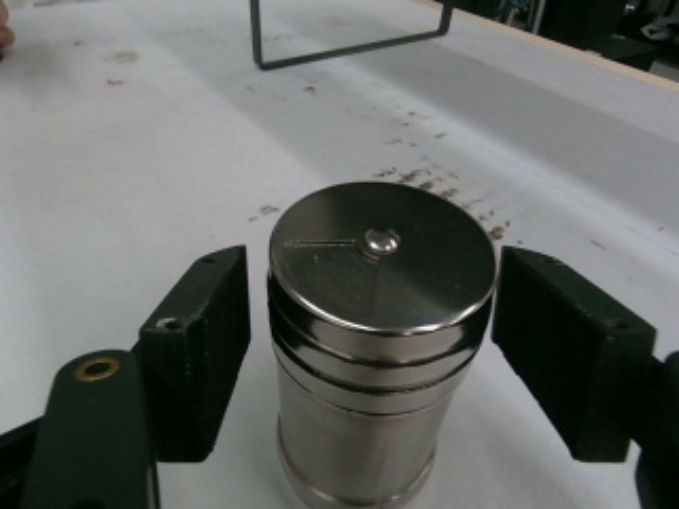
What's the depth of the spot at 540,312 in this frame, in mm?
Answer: approximately 85 mm
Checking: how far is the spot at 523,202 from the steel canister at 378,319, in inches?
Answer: approximately 7.8 in
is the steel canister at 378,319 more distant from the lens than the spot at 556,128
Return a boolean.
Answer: false
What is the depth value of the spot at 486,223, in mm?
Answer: approximately 219 mm
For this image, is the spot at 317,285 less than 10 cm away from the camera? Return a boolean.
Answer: true
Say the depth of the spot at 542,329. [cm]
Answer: approximately 8.4 cm
